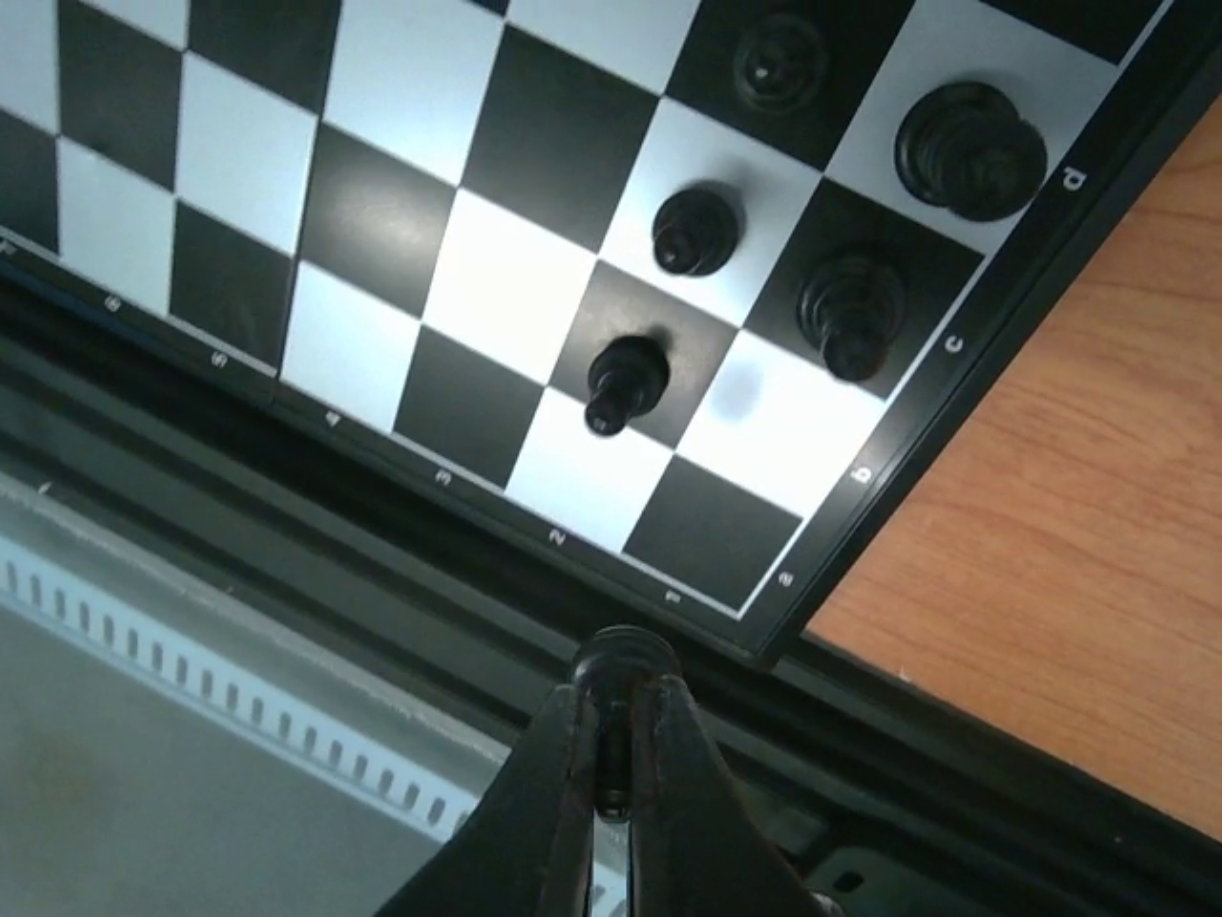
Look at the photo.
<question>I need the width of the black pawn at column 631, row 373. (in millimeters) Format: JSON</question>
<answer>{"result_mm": 15}</answer>
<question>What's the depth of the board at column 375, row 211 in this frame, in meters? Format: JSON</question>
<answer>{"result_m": 0.158}</answer>
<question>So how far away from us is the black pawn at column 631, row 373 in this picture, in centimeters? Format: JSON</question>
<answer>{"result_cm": 14.9}</answer>
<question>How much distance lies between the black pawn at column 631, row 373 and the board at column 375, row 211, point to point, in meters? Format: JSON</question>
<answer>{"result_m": 0.065}</answer>
